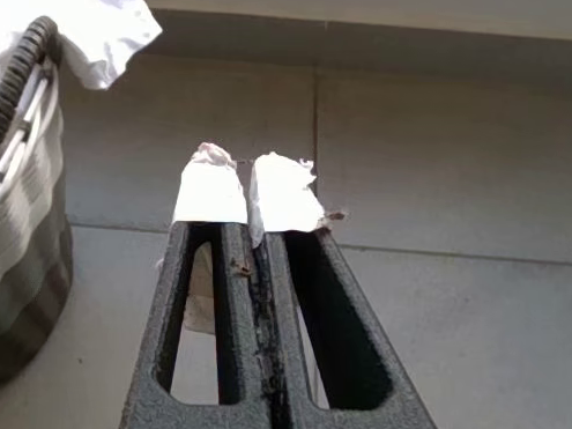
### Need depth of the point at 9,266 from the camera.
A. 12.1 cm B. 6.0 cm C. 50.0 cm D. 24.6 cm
C. 50.0 cm

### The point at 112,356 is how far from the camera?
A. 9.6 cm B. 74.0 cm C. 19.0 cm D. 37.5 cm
B. 74.0 cm

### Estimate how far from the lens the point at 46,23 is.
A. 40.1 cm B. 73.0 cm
A. 40.1 cm

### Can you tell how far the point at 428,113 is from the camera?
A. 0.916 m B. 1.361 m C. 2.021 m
A. 0.916 m

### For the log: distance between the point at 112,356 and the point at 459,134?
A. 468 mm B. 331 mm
A. 468 mm

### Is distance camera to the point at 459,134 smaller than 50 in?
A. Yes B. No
A. Yes

